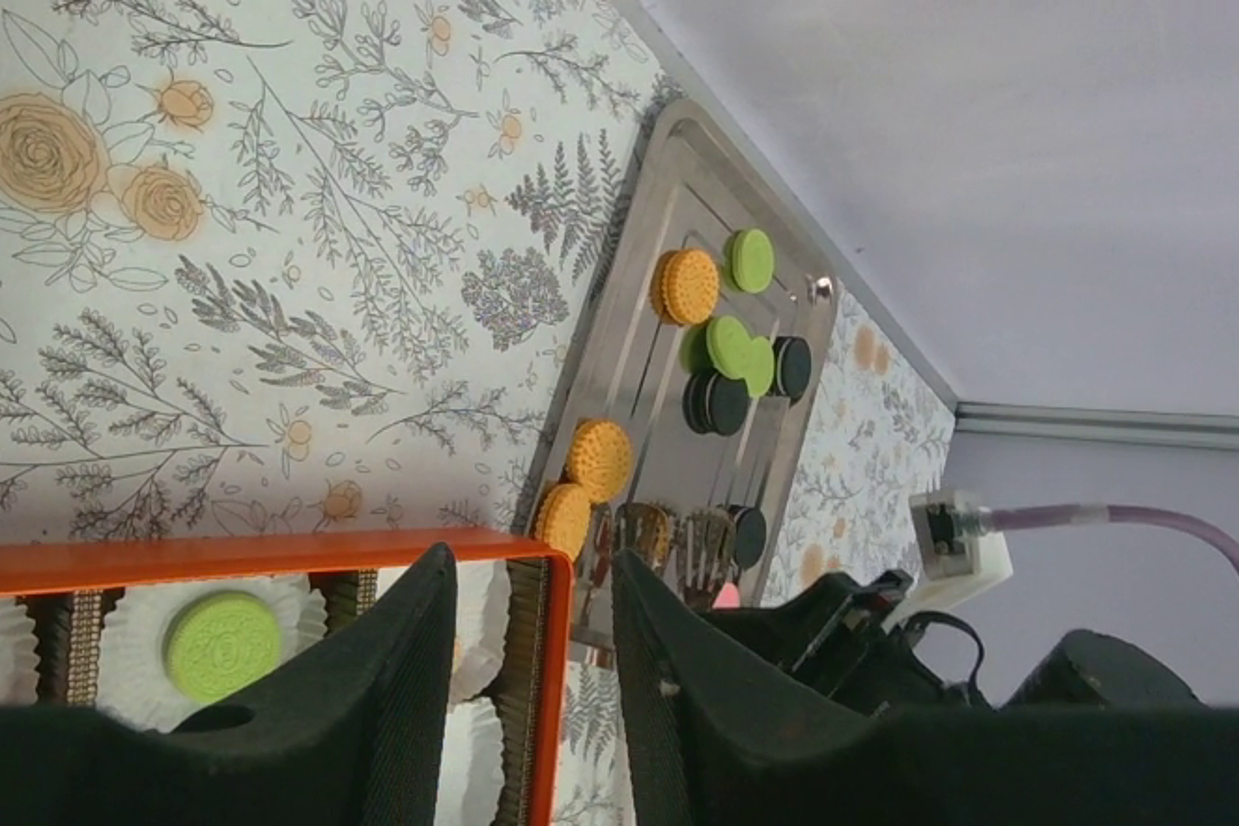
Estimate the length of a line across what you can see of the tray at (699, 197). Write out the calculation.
Physical span ≈ 24.1 cm
Opposite edges: (659, 503), (754, 173)
Span in pixels = sqrt((754 - 659)^2 + (503 - 173)^2) = 343 px
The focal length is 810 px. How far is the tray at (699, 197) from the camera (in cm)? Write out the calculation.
Depth = focal length * physical span / span in pixels = 810 * 24.1 / 343 = 56.9 cm
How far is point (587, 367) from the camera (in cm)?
46.6
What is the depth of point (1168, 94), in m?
0.431
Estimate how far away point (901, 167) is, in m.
0.563
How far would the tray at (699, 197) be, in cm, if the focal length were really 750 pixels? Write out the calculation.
Depth = focal length * physical span / span in pixels = 750 * 24.1 / 343 = 52.7 cm
